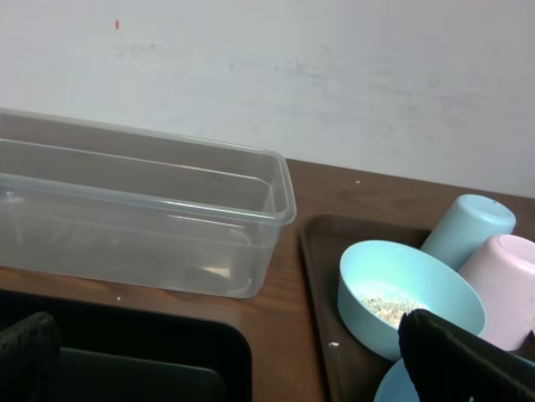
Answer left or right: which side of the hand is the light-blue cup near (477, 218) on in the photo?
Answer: right
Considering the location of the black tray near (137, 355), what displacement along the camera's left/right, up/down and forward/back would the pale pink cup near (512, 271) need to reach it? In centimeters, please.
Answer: left: 30; down: 5; back: 4
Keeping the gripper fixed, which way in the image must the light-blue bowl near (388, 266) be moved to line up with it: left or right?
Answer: left
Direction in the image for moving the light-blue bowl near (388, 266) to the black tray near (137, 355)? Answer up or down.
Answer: down
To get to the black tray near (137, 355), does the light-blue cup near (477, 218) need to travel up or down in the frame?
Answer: down
